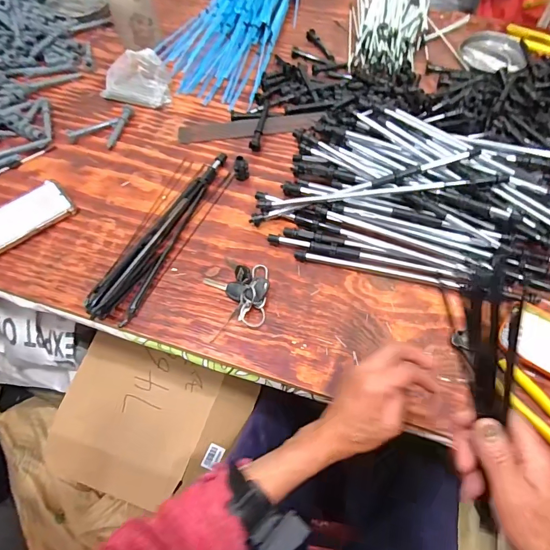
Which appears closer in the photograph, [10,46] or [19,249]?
[19,249]

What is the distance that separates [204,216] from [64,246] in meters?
0.21

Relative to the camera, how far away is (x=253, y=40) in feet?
2.64

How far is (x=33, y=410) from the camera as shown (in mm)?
998

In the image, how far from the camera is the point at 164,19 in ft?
2.87

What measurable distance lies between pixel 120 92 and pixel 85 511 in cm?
86.2

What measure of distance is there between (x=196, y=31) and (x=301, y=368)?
0.68 m

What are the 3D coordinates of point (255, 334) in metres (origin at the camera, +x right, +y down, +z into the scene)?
(-0.025, 0.080, 0.511)

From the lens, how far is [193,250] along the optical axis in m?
0.59

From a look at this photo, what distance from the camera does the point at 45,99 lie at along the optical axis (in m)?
0.78

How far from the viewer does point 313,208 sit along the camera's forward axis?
1.908 feet

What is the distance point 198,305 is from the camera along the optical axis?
541mm

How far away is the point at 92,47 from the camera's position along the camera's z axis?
86.4cm

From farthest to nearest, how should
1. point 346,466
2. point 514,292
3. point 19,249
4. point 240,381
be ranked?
1. point 346,466
2. point 240,381
3. point 19,249
4. point 514,292

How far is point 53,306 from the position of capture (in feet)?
1.79

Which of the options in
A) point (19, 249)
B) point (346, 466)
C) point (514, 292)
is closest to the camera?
point (514, 292)

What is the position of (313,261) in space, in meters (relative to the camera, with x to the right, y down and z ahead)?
(0.056, -0.018, 0.557)

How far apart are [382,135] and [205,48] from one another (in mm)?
397

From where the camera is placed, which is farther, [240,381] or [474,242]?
[240,381]

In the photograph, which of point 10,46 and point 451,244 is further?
point 10,46

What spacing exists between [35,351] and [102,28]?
27.16 inches

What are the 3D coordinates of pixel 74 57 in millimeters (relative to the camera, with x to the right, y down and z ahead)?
(-388, -422, 835)

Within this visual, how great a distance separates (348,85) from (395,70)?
93 mm
